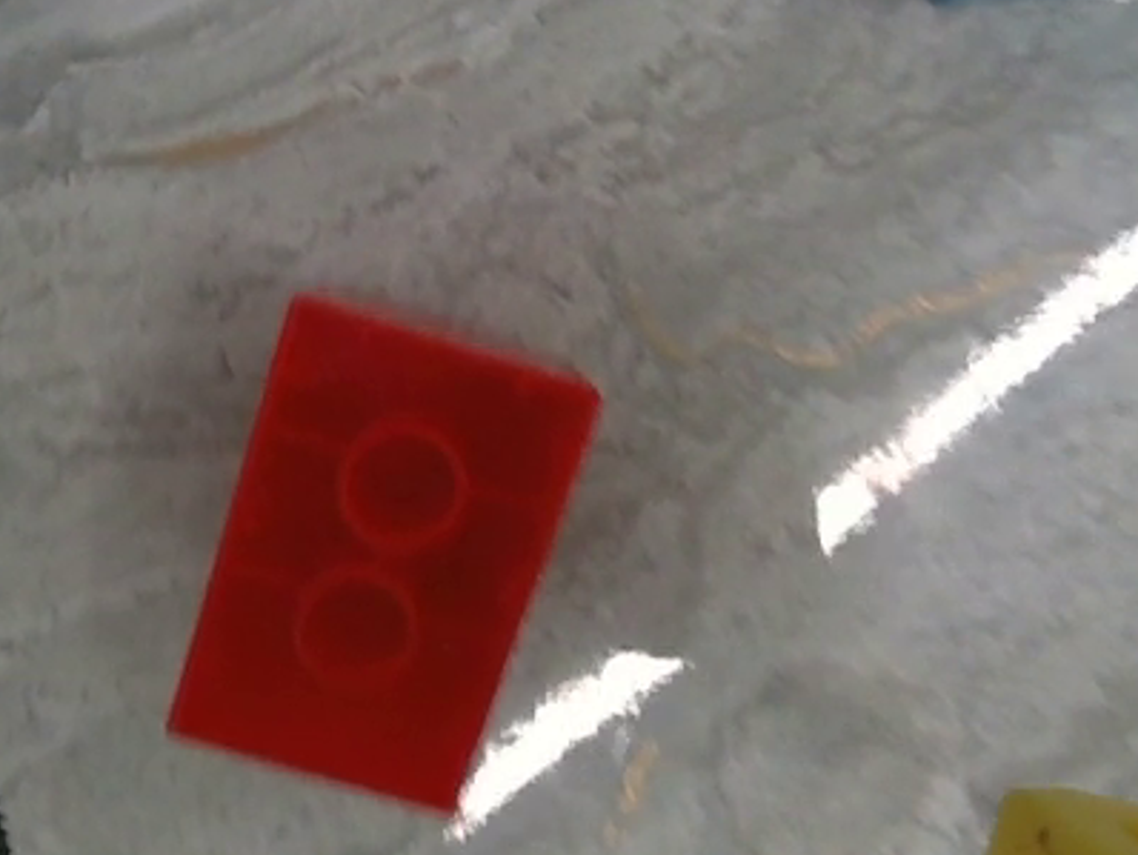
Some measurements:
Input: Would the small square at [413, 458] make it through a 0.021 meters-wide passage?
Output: no
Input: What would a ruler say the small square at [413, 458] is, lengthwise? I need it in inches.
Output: 1.9 inches
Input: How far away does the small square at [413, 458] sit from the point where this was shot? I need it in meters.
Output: 0.113 meters
